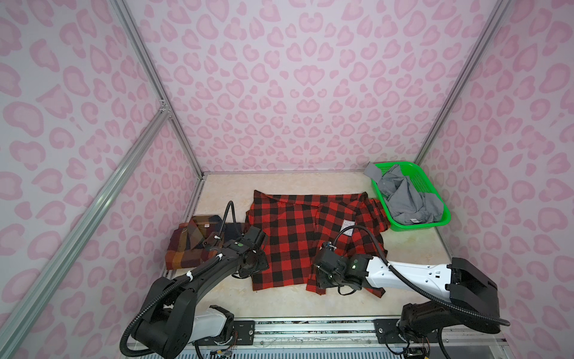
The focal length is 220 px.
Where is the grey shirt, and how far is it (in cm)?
(409, 205), 104.0 cm
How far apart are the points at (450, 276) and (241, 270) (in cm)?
60.9
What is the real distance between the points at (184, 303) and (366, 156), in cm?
105.6
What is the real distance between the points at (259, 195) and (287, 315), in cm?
54.7
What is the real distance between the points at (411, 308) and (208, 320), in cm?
56.6
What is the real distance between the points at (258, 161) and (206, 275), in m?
0.789
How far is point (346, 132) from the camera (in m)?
1.081
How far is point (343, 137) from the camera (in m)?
1.104
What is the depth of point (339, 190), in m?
1.154
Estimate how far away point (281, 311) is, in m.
0.801
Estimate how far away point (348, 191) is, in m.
1.145
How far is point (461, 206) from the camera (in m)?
0.932
